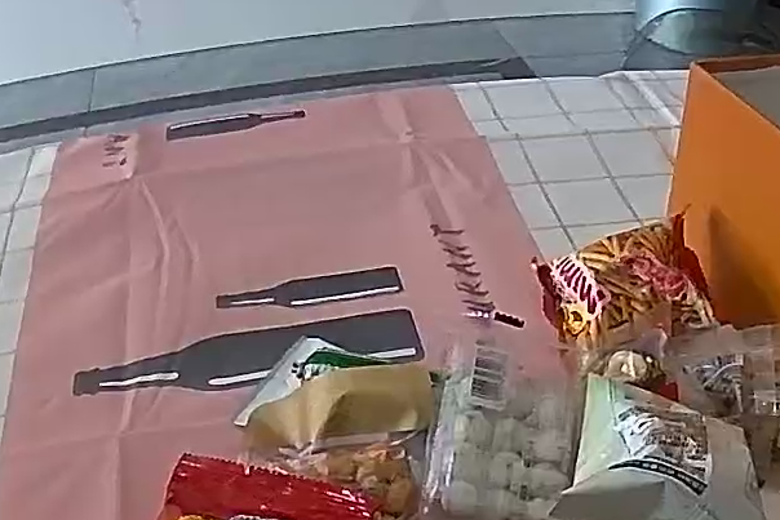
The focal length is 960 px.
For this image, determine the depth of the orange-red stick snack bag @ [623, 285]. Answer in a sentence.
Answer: The distance between the lens and the orange-red stick snack bag @ [623, 285] is 45.5 cm.
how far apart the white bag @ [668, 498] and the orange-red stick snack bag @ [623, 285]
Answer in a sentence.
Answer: The segment joining the white bag @ [668, 498] and the orange-red stick snack bag @ [623, 285] has a length of 15.7 cm.
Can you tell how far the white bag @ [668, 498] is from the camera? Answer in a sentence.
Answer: The white bag @ [668, 498] appears at a camera distance of 32.6 cm.
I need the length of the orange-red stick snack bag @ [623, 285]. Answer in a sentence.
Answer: Measured along its longest side, the orange-red stick snack bag @ [623, 285] is about 8.1 cm.
